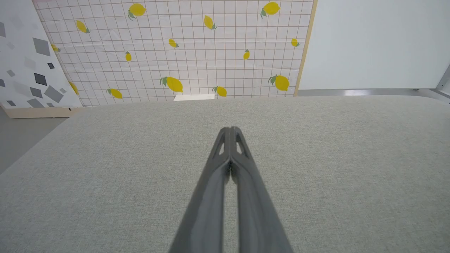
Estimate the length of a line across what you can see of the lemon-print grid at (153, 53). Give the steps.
True size ≈ 126.4 cm
Edge pixels: (56, 53), (302, 53)
Size in pixels = 302 - 56 = 246 px
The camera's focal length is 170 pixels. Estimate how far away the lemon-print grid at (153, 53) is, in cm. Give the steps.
Depth = focal length * true size / size in pixels = 170 * 126.4 / 246 = 87.3 cm
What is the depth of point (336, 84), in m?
1.13
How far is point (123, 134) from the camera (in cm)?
34.0
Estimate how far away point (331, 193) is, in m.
0.22
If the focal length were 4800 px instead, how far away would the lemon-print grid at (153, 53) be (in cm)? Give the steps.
Depth = focal length * true size / size in pixels = 4800 * 126.4 / 246 = 2466.3 cm
